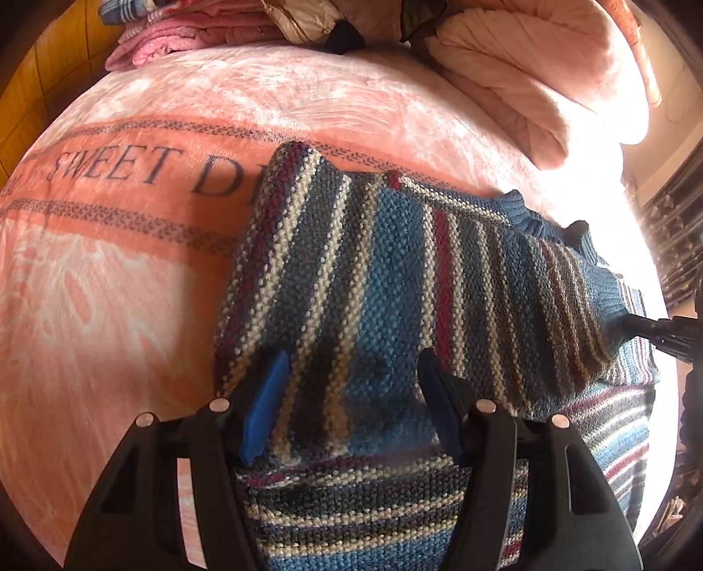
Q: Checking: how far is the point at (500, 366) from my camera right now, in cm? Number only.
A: 14.2
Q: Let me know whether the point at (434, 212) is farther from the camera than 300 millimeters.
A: no
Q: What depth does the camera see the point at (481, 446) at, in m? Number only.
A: 0.059
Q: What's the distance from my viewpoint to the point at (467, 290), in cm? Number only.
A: 15.7
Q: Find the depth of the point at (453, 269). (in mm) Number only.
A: 160
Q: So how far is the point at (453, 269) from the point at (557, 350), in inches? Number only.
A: 4.0
